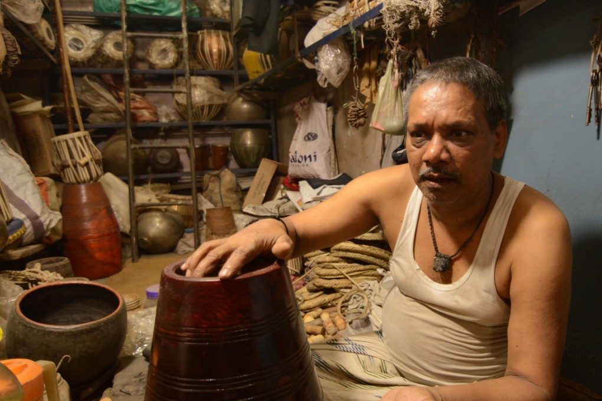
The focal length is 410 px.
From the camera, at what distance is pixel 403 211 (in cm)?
151

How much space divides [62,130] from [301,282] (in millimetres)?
4170

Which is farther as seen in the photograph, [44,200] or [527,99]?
[44,200]

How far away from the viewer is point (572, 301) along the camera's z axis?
1.79m

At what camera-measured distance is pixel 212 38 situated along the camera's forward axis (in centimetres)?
594

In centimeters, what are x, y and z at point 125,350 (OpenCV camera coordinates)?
(-100, 85, 236)

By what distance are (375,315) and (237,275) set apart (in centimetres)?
168

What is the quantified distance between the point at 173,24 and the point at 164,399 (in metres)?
6.12

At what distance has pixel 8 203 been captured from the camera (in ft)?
9.19

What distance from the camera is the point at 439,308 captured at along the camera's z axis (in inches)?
52.9

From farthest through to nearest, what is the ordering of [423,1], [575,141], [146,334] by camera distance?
[146,334], [423,1], [575,141]

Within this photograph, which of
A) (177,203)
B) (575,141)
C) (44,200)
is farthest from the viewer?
(177,203)

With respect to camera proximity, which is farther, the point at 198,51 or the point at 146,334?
the point at 198,51

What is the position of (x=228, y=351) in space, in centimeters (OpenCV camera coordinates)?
(-15, 31, 85)

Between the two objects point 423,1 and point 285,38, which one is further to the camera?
point 285,38

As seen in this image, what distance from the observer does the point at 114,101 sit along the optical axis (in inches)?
218

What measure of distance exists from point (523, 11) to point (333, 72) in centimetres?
148

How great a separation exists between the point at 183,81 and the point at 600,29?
209 inches

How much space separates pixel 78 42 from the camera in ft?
17.9

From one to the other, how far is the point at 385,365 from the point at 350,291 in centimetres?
121

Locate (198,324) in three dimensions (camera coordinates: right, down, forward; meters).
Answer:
(-0.21, 0.26, 0.86)

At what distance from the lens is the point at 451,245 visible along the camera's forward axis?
137 centimetres

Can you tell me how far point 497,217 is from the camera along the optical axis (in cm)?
125
